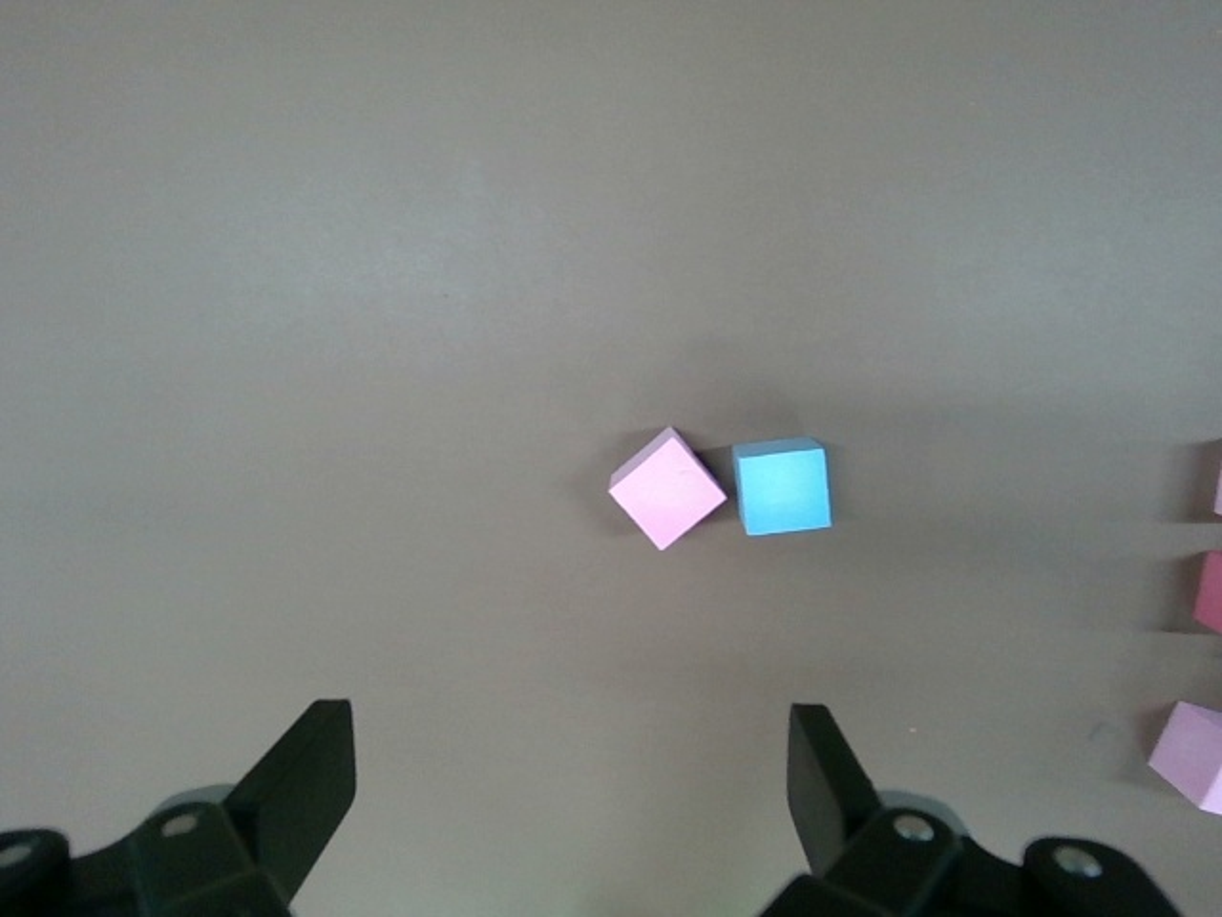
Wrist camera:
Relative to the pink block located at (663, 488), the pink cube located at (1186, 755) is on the right in the image.
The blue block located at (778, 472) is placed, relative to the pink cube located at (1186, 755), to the left in this shot.
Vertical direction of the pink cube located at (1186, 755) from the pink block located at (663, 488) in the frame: down
